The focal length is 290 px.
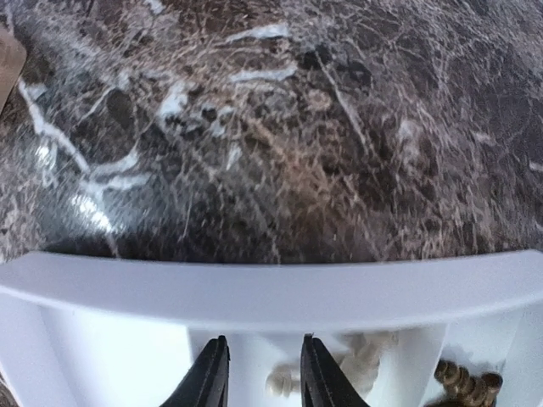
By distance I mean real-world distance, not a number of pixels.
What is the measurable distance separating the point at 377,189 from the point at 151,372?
13.1 centimetres

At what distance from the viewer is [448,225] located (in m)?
0.103

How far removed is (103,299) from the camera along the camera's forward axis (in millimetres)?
76

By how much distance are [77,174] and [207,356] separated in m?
0.090

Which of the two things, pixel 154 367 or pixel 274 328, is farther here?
pixel 154 367

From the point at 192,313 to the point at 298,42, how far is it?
0.313 feet

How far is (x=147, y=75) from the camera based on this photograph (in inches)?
3.88

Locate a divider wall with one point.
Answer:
[261, 373]

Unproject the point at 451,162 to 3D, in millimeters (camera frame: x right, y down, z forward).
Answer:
(75, -17, 98)

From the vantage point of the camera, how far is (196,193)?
10.5 cm

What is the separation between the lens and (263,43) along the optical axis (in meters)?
0.095

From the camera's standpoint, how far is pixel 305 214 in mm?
105

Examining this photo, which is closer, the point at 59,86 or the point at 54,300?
the point at 54,300

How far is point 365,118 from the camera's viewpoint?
0.098 metres

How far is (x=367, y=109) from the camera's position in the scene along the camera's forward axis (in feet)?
0.319

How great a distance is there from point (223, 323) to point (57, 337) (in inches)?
4.77

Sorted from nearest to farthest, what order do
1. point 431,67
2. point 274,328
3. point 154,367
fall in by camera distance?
1. point 274,328
2. point 431,67
3. point 154,367

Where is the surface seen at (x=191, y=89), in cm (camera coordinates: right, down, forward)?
(-2.7, -4.2, 9.9)
